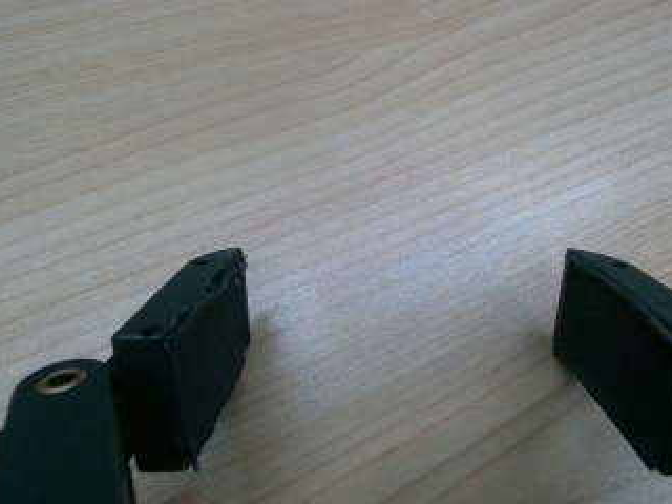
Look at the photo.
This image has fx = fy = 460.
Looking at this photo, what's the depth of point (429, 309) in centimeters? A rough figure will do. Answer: 11
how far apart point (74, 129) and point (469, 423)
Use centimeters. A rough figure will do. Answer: 14
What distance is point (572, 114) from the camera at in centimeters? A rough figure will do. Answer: 14
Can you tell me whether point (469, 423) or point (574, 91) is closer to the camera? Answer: point (469, 423)
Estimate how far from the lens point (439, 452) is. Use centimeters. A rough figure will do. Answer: 9
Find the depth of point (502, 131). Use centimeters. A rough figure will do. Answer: 13
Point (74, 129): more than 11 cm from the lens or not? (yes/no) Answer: yes
